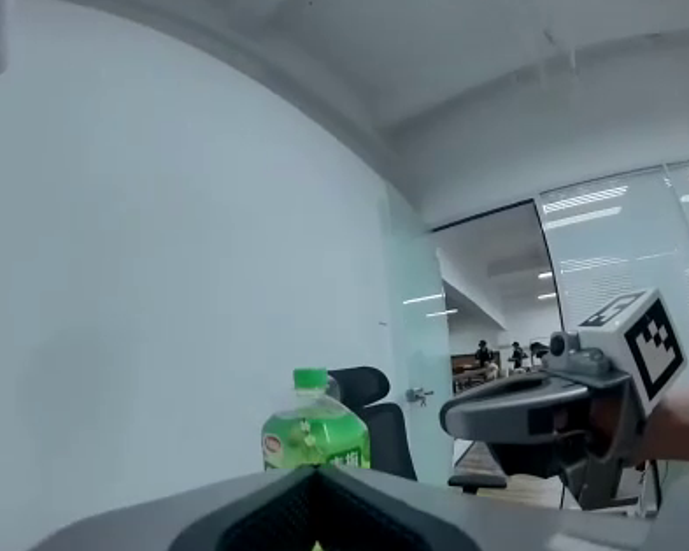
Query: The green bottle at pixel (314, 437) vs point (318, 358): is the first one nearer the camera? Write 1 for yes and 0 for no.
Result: 1
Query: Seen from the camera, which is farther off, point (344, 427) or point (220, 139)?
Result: Point (220, 139).
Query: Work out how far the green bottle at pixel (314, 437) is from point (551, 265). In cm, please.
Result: About 226.9 centimetres.
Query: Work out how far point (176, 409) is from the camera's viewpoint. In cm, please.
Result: About 53.2 centimetres.
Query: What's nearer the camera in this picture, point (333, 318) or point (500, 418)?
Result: Point (500, 418).
